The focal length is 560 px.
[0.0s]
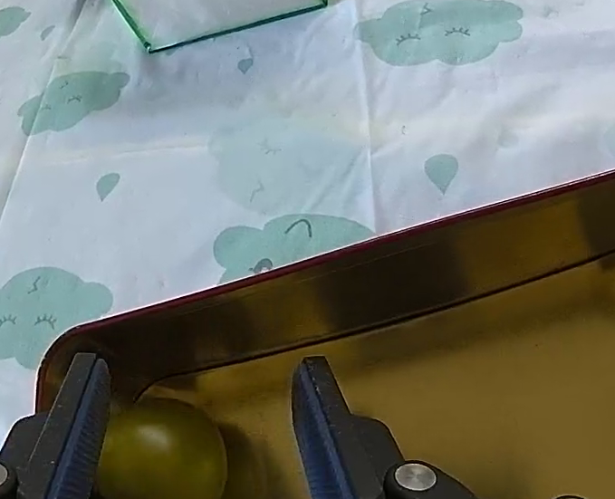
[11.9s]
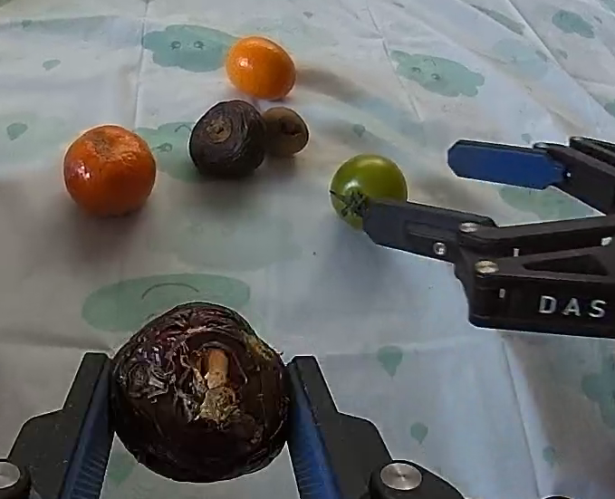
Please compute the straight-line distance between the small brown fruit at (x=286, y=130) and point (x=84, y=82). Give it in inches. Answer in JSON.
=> {"estimate_in": 5.0}
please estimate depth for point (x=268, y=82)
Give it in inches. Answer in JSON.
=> {"estimate_in": 11.8}
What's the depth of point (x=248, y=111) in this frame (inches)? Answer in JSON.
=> {"estimate_in": 10.4}
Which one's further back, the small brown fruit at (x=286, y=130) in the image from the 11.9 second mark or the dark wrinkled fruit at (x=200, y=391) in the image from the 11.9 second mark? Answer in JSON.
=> {"estimate": "small brown fruit"}
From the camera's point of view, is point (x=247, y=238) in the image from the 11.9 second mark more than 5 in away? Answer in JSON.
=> {"estimate": true}
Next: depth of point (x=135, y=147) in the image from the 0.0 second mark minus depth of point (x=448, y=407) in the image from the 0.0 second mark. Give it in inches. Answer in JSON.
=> {"estimate_in": 3.3}
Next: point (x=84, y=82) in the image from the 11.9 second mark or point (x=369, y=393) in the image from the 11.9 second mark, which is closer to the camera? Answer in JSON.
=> {"estimate": "point (x=369, y=393) in the image from the 11.9 second mark"}
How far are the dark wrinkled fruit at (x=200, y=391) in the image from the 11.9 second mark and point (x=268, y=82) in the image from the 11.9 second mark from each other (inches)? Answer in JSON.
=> {"estimate_in": 9.1}
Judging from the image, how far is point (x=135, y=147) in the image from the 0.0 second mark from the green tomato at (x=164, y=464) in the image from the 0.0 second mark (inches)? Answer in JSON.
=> {"estimate_in": 5.8}
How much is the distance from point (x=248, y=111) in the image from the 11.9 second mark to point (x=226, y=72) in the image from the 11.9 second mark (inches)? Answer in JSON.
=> {"estimate_in": 2.9}
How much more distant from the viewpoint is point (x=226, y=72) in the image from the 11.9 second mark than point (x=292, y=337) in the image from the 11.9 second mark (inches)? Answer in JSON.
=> {"estimate_in": 3.6}
